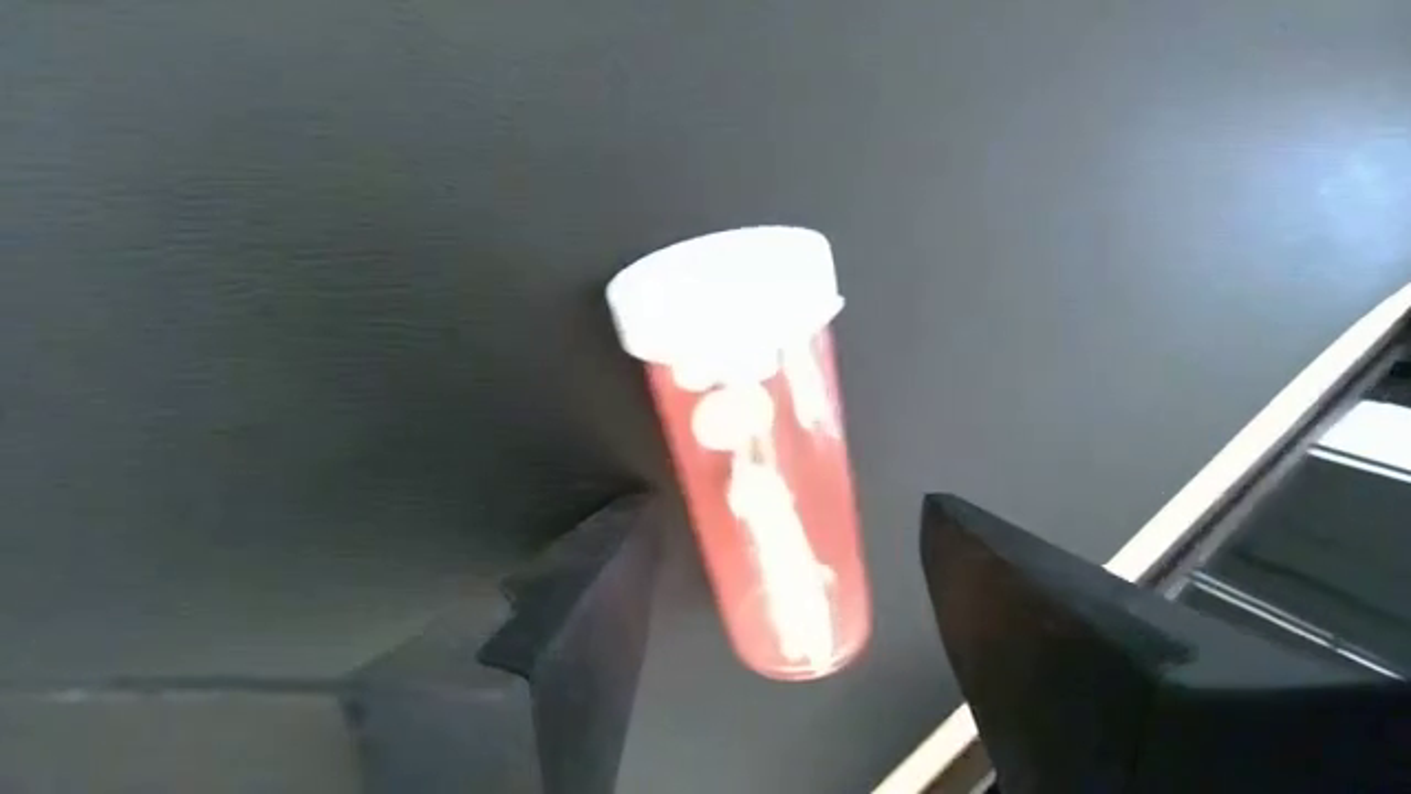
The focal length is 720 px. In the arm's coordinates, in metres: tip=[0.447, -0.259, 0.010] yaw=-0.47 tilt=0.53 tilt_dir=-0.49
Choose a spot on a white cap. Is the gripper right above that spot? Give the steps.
White cap: at (722, 290)
Where the gripper would land: (777, 528)
Gap right in the picture ≈ -0.011 m
Gap up in the picture ≈ 0.038 m
Picture right, in the arm's axes = (cos(yaw), sin(yaw)) = (cos(-0.47), sin(-0.47)) = (0.892, -0.453)
Picture up, in the arm's axes = (-sin(yaw), cos(yaw)) = (0.453, 0.892)
Move = gap right × picture right + gap up × picture up = -0.011 × (0.892, -0.453) + 0.038 × (0.453, 0.892) = (0.007, 0.039) m
Target = tip + move = (0.447, -0.259) + (0.007, 0.039) = (0.454, -0.220) m
Length of the move = √(0.007² + 0.039²) = 0.040 m
Lined up (within 0.02 m)? 0.040 ≥ 0.02, so no
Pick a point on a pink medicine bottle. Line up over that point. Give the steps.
Pink medicine bottle: at (755, 508)
Where the gripper would land: (777, 528)
Gap right in the picture ≈ -0.009 m
Gap up in the picture ≈ 0.008 m
Picture right, in the arm's axes = (cos(yaw), sin(yaw)) = (cos(-0.47), sin(-0.47)) = (0.892, -0.453)
Picture up, in the arm's axes = (-sin(yaw), cos(yaw)) = (0.453, 0.892)
Move = gap right × picture right + gap up × picture up = -0.009 × (0.892, -0.453) + 0.008 × (0.453, 0.892) = (-0.004, 0.011) m
Target = tip + move = (0.447, -0.259) + (-0.004, 0.011) = (0.443, -0.248) m
Length of the move = √((-0.004)² + 0.011²) = 0.012 m
Lined up to begin with (within 0.02 m)? 0.012 < 0.02, so yes
